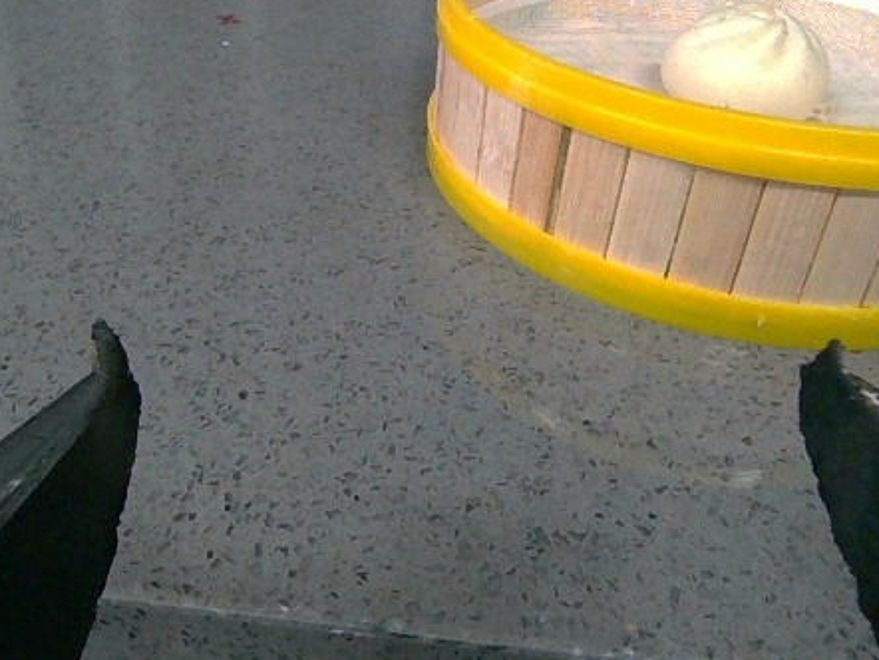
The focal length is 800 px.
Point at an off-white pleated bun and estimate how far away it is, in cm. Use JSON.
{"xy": [748, 60], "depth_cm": 27.4}
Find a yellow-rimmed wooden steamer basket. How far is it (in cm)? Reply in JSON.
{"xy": [691, 211], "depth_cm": 21.4}
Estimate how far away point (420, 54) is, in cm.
41.4
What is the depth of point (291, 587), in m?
0.16
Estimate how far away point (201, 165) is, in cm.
30.2
